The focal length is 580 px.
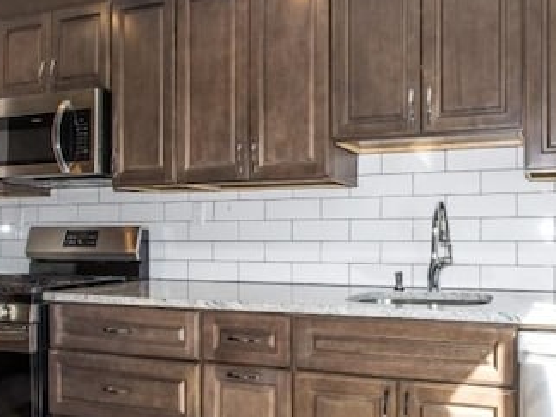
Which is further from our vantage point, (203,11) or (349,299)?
(203,11)

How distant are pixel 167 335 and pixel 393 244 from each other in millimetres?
1022

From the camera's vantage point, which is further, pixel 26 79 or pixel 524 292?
pixel 26 79

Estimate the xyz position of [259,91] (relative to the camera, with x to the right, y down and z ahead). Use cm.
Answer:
(-6, -49, 253)

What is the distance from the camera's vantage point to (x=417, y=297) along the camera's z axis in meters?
2.31

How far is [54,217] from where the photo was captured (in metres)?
3.60

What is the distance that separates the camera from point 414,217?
2532 millimetres

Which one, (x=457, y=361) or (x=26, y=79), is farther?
(x=26, y=79)

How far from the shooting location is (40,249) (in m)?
3.46

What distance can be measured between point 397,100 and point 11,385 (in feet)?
6.53

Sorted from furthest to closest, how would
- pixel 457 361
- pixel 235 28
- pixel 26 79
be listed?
1. pixel 26 79
2. pixel 235 28
3. pixel 457 361

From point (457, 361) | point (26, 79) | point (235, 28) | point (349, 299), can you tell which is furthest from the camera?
point (26, 79)

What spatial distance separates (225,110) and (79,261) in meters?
1.29

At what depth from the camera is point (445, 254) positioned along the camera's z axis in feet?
7.55

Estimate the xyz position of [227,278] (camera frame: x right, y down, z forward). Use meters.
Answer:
(-0.24, 0.36, 3.01)

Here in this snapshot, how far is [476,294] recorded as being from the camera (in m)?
2.27

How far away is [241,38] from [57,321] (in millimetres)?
1414

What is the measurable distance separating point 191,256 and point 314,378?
4.20 ft

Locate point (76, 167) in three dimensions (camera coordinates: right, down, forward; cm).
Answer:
(-89, -18, 289)

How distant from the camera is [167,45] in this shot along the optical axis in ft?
9.06

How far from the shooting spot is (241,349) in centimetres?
219

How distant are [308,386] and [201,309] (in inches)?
20.4

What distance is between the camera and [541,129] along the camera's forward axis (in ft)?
6.42
